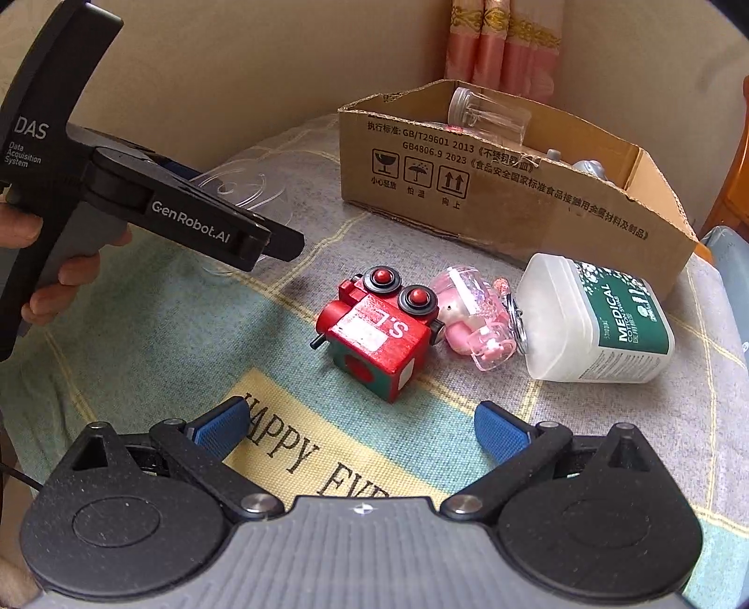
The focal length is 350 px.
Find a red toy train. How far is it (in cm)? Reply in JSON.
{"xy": [380, 326], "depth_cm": 14.9}
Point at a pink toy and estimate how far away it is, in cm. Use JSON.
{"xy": [474, 314], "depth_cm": 15.6}
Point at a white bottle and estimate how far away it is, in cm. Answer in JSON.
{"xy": [597, 324], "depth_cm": 13.2}
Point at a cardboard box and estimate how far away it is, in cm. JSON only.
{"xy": [500, 199], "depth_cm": 19.2}
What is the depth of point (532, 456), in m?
0.07
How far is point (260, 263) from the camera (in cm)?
21.6
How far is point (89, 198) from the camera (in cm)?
9.5
